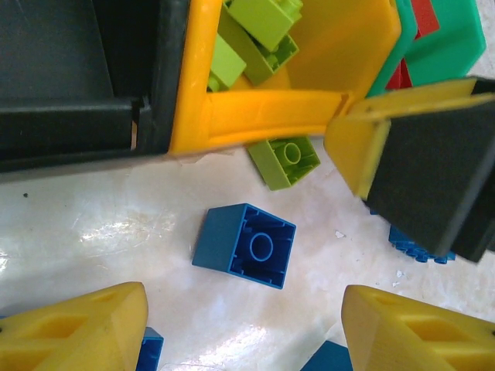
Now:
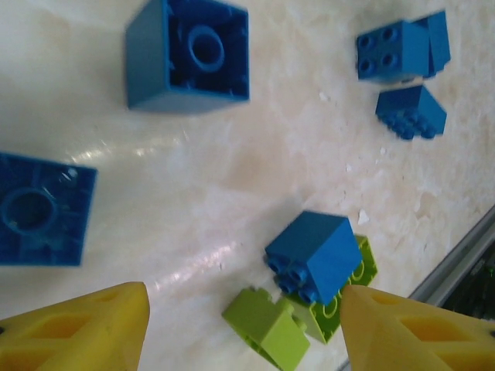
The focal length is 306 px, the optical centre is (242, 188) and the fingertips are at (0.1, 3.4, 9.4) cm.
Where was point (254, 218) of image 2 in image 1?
[281, 352]
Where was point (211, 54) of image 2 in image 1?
[264, 251]
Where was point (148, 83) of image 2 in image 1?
[212, 257]
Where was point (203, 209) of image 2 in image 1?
[236, 349]
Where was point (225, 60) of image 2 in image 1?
[272, 253]
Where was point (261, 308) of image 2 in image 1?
out of view
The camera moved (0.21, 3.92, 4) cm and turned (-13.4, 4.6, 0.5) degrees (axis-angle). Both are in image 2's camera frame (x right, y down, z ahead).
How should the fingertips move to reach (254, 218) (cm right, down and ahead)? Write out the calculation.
In image 1: (281, 352)
Lens distortion: small
Corrected for the turn = (281, 352) rotated by (13.4, -4.6, -0.5) degrees = (255, 268)
Shift in y = 268 - 218 = 50 px
Pixels from centre = 268 - 188 = 80 px
Depth = (focal length · move down - pixels from centre · move ahead) / shift = (306 · 3.92 - 80 · 4) / 50 = (1199.52 - 320) / 50 = 879.52 / 50 = 17.6 cm
Right of the camera = (x - centre x) · depth / focal length = (254 - 242) · 17.6 / 306 = 0.7 cm
Down from the camera = (y - centre y) · depth / focal length = (218 - 188) · 17.6 / 306 = 1.7 cm
Offset = (right, down, depth) - fingertips = (0.7, 1.7, 17.6) - (0.1, 3.4, 9.4) = (0.6, -1.7, 8.2) cm
Between the fingers? no
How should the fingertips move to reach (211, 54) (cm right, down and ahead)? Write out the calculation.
In image 1: (264, 251)
Lens distortion: small
Corrected for the turn = (264, 251) rotated by (13.4, -4.6, -0.5) degrees = (239, 178)
Shift in y = 178 - 54 = 124 px
Pixels from centre = 178 - 188 = -10 px
Depth = (focal length · move down - pixels from centre · move ahead) / shift = (306 · 3.92 - (-10) · 4) / 124 = (1199.52 - (-40)) / 124 = 1239.52 / 124 = 10.0 cm
Right of the camera = (x - centre x) · depth / focal length = (211 - 242) · 10.0 / 306 = -1.0 cm
Down from the camera = (y - centre y) · depth / focal length = (54 - 188) · 10.0 / 306 = -4.4 cm
Offset = (right, down, depth) - fingertips = (-1.0, -4.4, 10.0) - (0.1, 3.4, 9.4) = (-1.1, -7.8, 0.6) cm
Between the fingers? no
